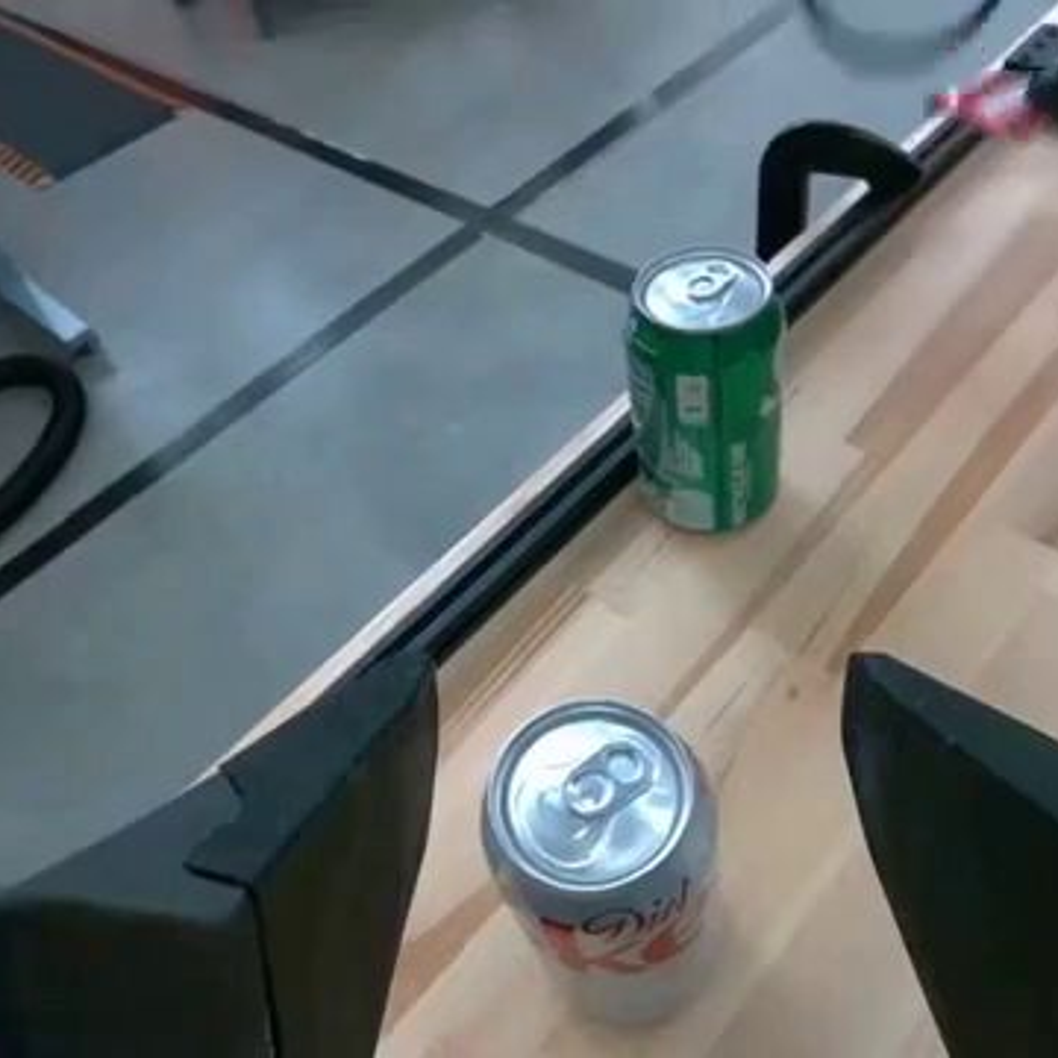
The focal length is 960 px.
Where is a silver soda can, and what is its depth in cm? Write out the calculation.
Pixel: (603, 856)
Opposite edges: (488, 868), (714, 857)
Span in the image = √((714 - 488)² + (868 - 857)²) = 226 px
True span ≈ 5.9 cm
Depth = focal length × true span / span in the image = 960 × 5.9 / 226 = 25.1 cm
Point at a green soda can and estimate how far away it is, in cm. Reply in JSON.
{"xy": [706, 395], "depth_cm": 37.5}
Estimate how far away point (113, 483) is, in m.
1.798
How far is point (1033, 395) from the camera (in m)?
0.476
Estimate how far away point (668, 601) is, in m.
0.429
